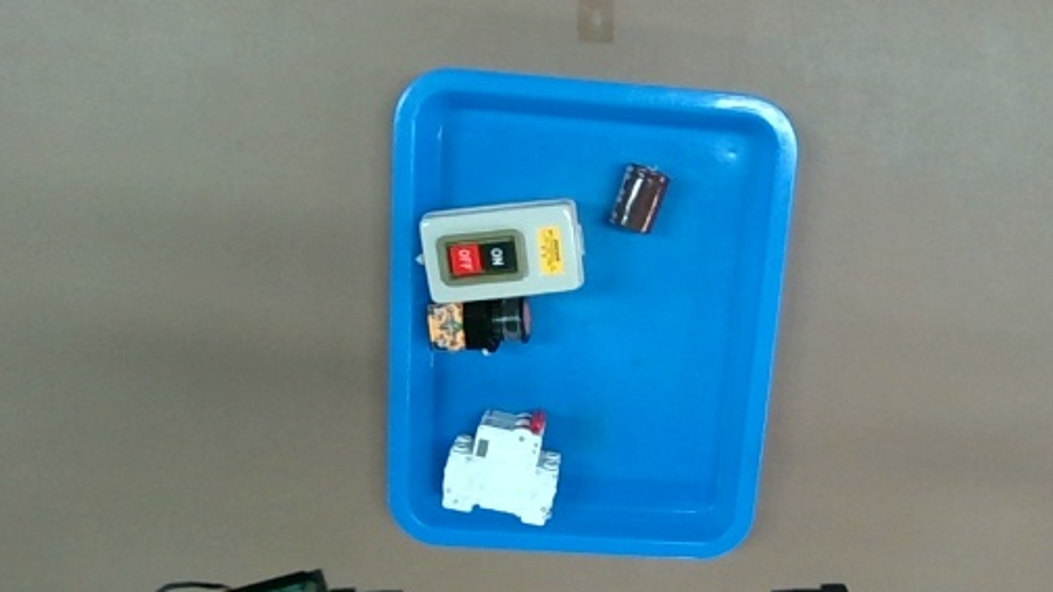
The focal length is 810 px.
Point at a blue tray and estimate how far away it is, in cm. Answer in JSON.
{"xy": [643, 363], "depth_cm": 59.2}
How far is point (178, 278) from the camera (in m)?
0.562
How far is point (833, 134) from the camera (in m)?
0.559
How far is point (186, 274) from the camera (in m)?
0.562
